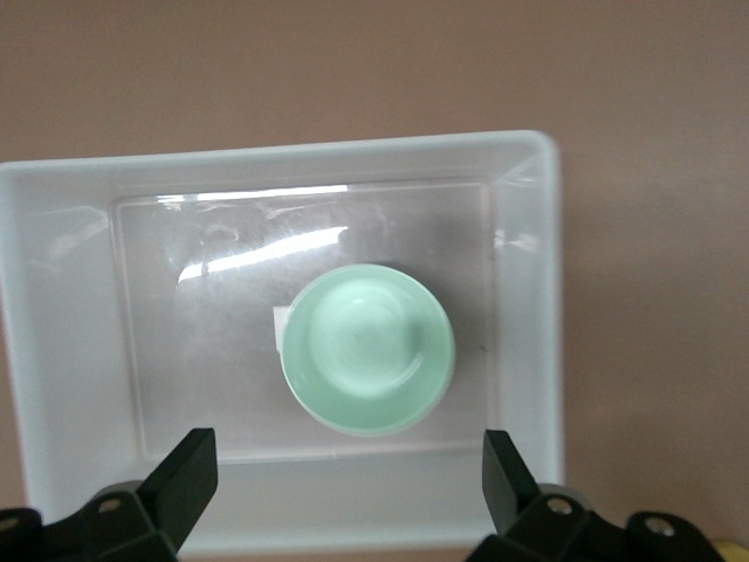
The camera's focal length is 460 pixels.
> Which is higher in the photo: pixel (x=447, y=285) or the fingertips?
pixel (x=447, y=285)
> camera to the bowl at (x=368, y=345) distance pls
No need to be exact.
36 cm
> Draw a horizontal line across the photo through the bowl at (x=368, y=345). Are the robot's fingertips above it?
no
